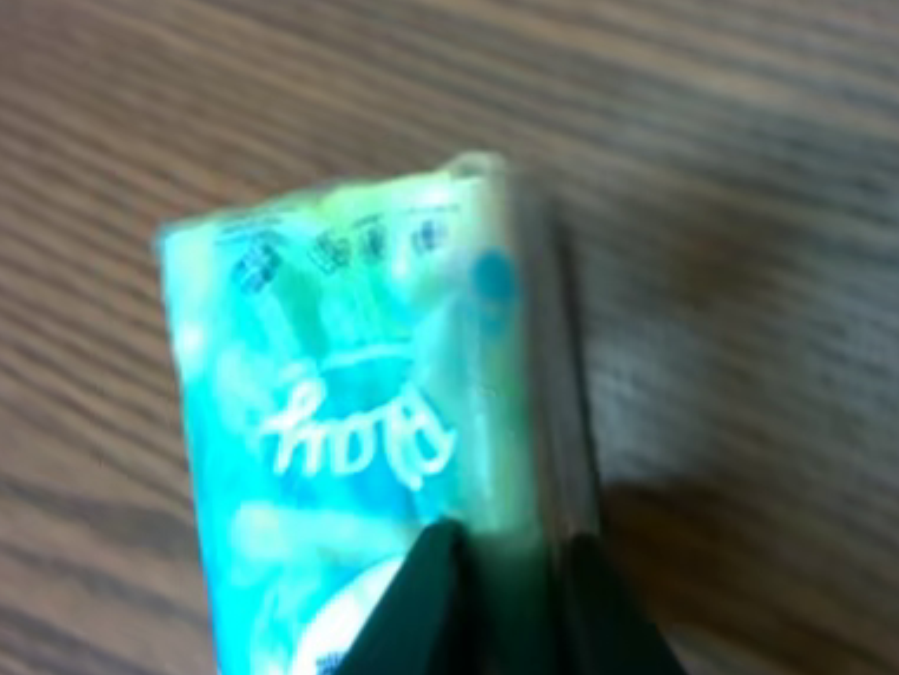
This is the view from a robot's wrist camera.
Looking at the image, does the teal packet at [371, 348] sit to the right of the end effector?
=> no
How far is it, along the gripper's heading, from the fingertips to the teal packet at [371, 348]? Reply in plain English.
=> To be level with the teal packet at [371, 348], the gripper must still advance 0.4 in.
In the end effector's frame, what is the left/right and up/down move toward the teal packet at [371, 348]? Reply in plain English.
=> The in-plane displacement from the gripper axis to the teal packet at [371, 348] amounts to 0.8 in left and 1.0 in up.
